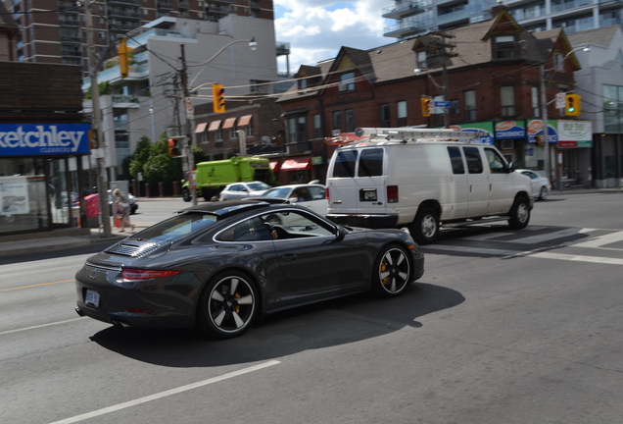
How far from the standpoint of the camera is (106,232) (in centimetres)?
2048

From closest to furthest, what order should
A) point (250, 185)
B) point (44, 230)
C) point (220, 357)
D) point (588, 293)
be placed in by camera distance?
point (220, 357) → point (588, 293) → point (44, 230) → point (250, 185)

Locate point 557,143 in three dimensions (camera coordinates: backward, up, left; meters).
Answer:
(-42.81, 4.91, -17.78)

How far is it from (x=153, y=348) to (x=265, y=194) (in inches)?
571

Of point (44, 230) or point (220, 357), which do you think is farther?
point (44, 230)

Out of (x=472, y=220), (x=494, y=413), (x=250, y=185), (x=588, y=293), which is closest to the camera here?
(x=494, y=413)

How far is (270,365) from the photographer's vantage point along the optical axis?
5.32 meters

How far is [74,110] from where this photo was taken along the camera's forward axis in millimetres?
21578

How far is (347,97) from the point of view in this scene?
49031 mm

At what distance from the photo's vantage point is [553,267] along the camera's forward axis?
9.51 meters

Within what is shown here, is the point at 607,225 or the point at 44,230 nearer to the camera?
the point at 607,225

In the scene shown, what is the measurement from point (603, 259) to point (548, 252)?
1.10 meters

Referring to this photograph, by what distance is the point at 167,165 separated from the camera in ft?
209

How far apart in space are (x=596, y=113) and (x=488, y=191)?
37.8m

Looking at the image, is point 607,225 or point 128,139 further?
point 128,139

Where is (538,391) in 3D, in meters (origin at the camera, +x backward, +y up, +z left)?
(-4.48, -1.35, -1.71)

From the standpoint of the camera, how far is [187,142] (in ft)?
87.3

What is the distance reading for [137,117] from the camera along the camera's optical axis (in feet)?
251

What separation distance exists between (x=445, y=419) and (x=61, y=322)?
5316 mm

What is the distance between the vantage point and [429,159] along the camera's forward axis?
1288cm

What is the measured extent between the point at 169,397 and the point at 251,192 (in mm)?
30139

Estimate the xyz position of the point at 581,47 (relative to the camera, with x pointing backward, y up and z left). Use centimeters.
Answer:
(-4200, 1162, -1911)

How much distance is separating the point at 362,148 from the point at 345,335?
7246mm
